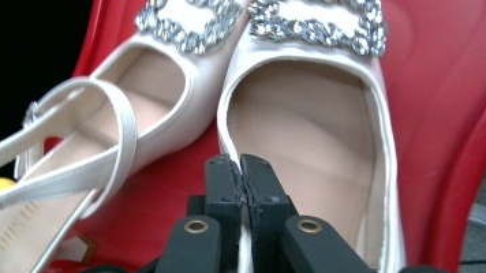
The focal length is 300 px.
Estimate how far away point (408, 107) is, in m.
0.146
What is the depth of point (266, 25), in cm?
13.1
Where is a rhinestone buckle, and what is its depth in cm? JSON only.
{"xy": [363, 40], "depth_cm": 12.3}
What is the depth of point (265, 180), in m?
0.092
